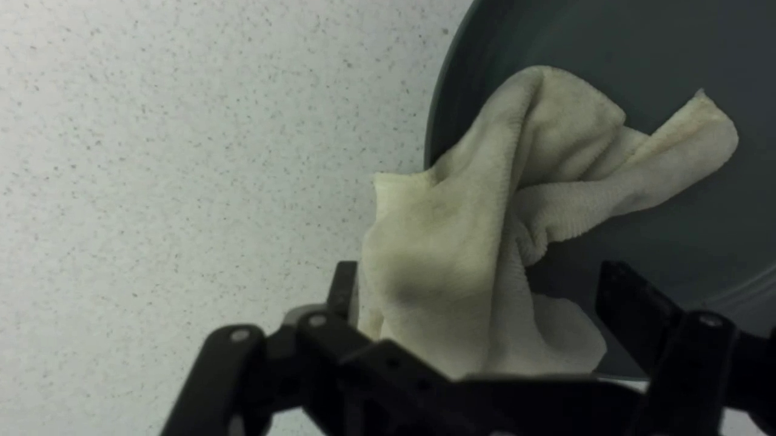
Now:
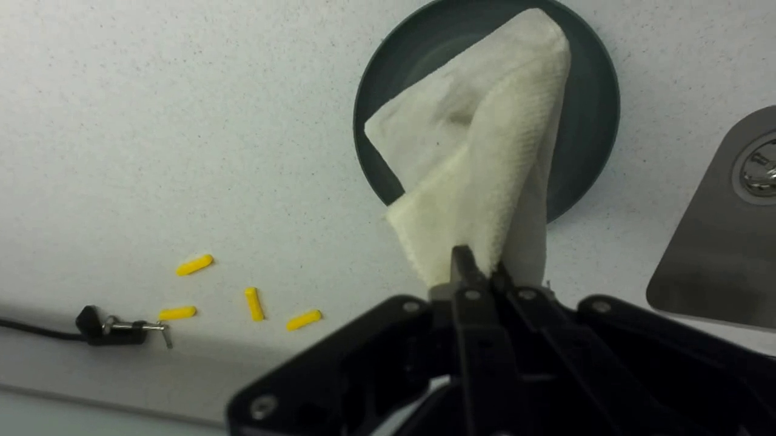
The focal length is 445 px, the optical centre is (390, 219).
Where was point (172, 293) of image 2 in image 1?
out of view
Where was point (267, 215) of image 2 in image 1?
hidden
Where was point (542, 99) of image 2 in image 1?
moved
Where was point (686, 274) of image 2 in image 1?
out of view
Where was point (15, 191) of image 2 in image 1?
out of view
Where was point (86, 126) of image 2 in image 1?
out of view
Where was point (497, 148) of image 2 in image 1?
moved
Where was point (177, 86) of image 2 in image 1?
[72, 216]
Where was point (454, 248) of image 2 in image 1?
moved
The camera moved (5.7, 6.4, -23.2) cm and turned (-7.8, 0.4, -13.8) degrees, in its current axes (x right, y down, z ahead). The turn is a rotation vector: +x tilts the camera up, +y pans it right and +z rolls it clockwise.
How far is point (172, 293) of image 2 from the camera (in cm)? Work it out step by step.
Match in image 1: out of view, so can't triangulate
Depth by eye: about 61.6 cm
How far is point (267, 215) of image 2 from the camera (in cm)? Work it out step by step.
Match in image 1: hidden, so can't triangulate
Depth by eye: about 54.1 cm
